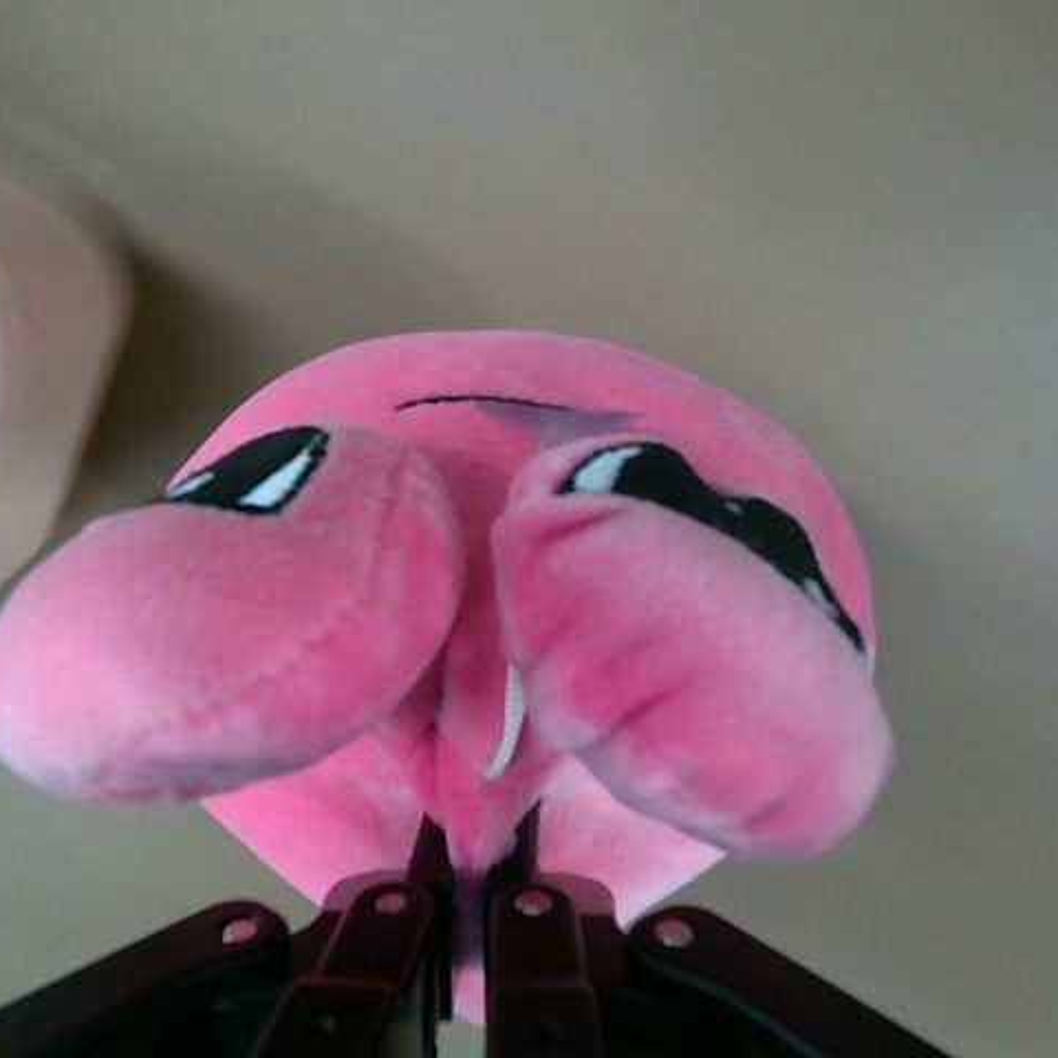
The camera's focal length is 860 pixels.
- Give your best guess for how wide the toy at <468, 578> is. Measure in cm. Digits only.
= 11.2
